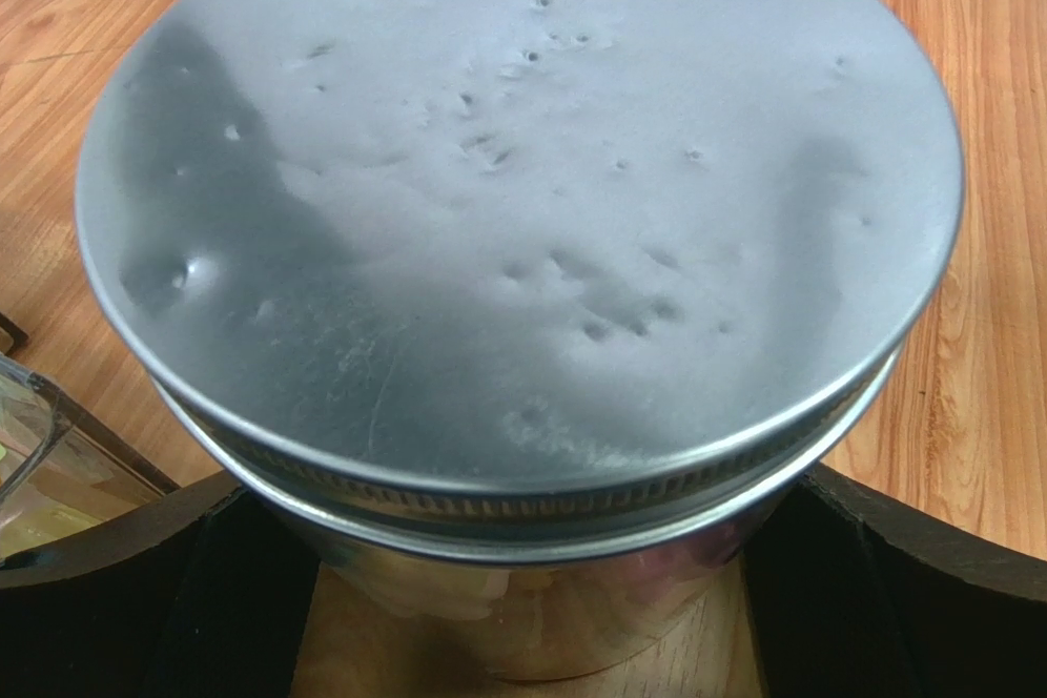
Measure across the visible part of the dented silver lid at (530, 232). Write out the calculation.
True size ≈ 7.5 cm
Opposite edges: (79, 232), (956, 232)
Size in pixels = 956 - 79 = 877 px
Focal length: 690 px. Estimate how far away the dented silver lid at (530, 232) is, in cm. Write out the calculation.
Depth = focal length · true size / size in pixels = 690 · 7.5 / 877 = 5.9 cm
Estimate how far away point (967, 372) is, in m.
0.163
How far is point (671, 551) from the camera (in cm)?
6.4
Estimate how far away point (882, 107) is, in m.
0.065
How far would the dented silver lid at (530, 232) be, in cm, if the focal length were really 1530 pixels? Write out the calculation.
Depth = focal length · true size / size in pixels = 1530 · 7.5 / 877 = 13.1 cm
